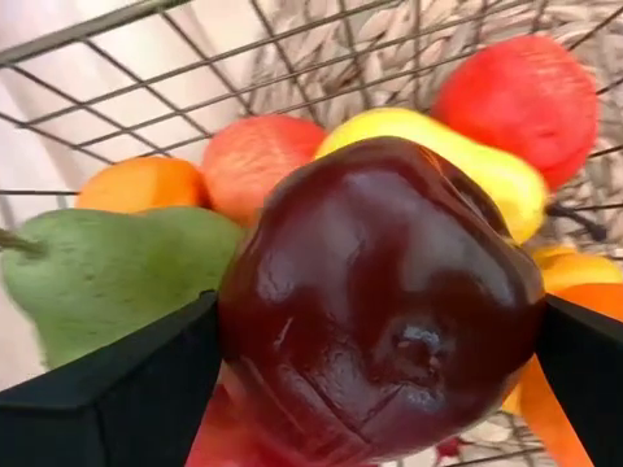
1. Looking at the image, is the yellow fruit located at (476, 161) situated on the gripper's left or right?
right
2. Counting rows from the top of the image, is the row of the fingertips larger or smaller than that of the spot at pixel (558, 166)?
larger
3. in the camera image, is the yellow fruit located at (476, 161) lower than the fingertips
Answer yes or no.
no
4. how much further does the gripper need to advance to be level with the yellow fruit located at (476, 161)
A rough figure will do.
approximately 5 cm
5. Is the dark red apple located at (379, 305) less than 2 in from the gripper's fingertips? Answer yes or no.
yes
